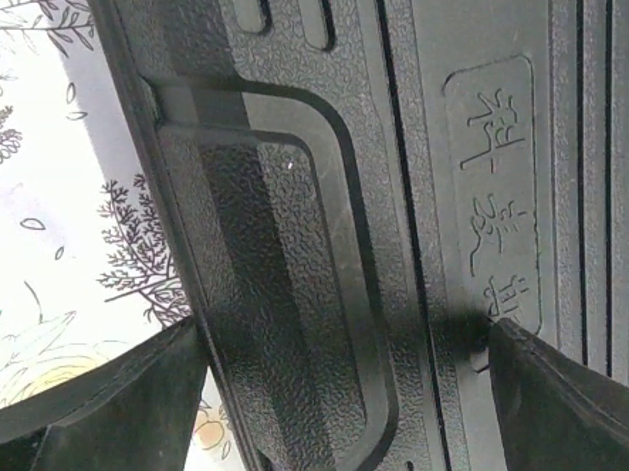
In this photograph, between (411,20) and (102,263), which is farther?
(102,263)

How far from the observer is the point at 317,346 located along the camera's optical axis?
11.3 cm

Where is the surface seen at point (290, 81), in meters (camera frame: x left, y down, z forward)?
(0.004, -0.027, 0.099)

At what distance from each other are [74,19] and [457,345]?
124 mm

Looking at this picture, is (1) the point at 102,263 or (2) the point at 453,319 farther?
(1) the point at 102,263

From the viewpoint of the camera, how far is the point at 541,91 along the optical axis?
0.132 metres

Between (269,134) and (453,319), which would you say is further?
(453,319)

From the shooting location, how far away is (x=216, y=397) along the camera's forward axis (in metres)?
0.180

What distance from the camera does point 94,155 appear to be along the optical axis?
14.9 cm

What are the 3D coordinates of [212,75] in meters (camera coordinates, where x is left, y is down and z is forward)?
(0.017, -0.027, 0.095)

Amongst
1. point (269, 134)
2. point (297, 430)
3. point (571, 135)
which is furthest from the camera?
point (571, 135)

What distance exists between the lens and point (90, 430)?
0.085 m

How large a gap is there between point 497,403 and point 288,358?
0.058 metres

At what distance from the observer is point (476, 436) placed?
0.147 meters

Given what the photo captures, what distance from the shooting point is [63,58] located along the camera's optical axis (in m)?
0.141

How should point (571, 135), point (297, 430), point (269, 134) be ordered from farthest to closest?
point (571, 135)
point (297, 430)
point (269, 134)

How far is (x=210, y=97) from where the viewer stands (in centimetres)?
9.8

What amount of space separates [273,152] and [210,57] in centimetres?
1.8

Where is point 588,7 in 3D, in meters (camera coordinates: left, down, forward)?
(-0.068, -0.056, 0.133)

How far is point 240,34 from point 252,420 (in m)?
0.085

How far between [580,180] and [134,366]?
0.121m

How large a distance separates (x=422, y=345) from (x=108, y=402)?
70mm

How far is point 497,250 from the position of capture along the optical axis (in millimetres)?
136
